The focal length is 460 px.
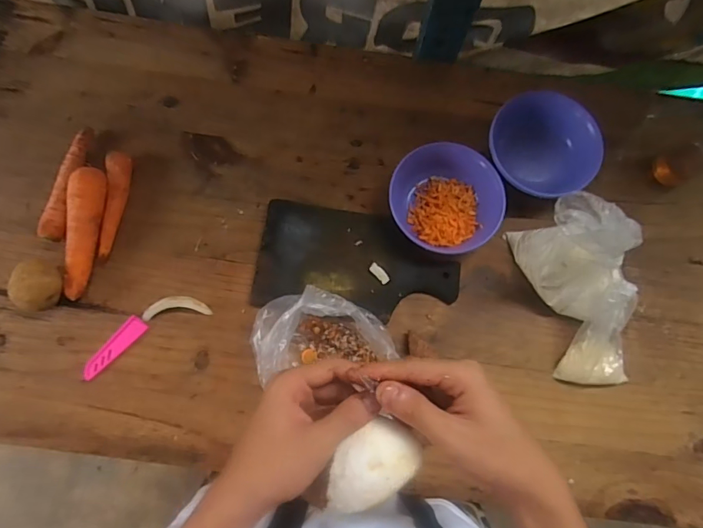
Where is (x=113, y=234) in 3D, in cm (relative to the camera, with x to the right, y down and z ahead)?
(-31.5, -3.9, 60.7)

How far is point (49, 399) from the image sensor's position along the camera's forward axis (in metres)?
0.556

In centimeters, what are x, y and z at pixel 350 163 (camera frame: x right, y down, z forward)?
(-0.2, -14.5, 66.2)

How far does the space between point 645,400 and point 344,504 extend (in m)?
0.497

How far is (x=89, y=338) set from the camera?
0.582 metres

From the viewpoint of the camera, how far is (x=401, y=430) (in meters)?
0.321

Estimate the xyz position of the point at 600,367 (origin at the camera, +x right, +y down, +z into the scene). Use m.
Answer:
(0.321, 0.133, 0.592)

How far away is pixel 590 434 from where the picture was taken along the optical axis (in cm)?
59.4

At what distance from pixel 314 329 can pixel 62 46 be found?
23.05 inches

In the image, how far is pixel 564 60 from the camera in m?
0.861

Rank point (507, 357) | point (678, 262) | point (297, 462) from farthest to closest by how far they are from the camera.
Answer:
point (678, 262), point (507, 357), point (297, 462)

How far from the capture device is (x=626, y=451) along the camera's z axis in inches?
23.33

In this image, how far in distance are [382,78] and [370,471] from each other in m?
0.588

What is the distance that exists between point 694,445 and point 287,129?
70.4 cm

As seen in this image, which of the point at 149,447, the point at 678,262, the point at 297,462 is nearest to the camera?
the point at 297,462

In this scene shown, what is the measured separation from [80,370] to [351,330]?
1.120 ft

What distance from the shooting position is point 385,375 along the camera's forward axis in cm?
31.9

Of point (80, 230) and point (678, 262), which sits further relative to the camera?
point (678, 262)

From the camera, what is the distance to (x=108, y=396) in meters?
0.564

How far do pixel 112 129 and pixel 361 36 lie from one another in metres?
0.439

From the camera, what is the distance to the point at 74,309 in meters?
0.587

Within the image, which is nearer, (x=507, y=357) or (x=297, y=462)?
(x=297, y=462)

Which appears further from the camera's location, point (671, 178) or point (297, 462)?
point (671, 178)
